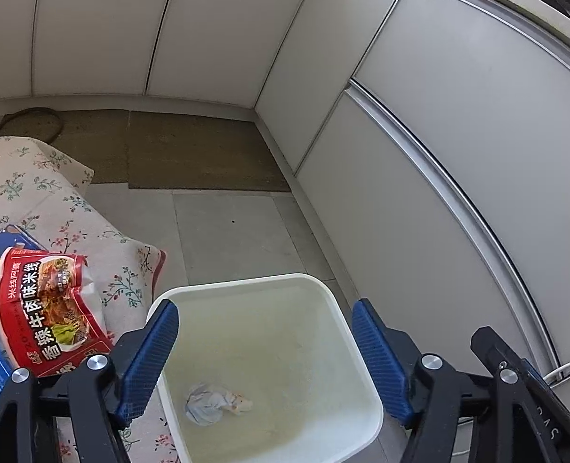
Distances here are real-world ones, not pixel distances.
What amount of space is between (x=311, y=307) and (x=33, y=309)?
30.7cm

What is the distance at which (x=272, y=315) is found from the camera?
37.2 centimetres

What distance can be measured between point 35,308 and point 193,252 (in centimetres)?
46.7

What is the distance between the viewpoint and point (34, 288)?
0.154 metres

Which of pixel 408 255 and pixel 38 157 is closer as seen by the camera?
pixel 38 157

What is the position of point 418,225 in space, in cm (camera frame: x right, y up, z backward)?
(23.7, 1.0, -47.8)

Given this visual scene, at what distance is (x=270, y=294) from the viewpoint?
33.9cm

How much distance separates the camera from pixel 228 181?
808 millimetres

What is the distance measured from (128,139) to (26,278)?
71.8 centimetres

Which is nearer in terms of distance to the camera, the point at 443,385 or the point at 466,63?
the point at 443,385

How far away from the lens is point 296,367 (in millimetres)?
397

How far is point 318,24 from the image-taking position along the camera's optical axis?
66.2 centimetres

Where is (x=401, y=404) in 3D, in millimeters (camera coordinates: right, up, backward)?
(35, -50, -69)

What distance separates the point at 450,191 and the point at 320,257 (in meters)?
0.413

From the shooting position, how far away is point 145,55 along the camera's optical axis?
2.221ft

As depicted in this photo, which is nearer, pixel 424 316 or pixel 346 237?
pixel 424 316

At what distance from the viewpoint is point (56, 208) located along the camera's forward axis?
0.256 m
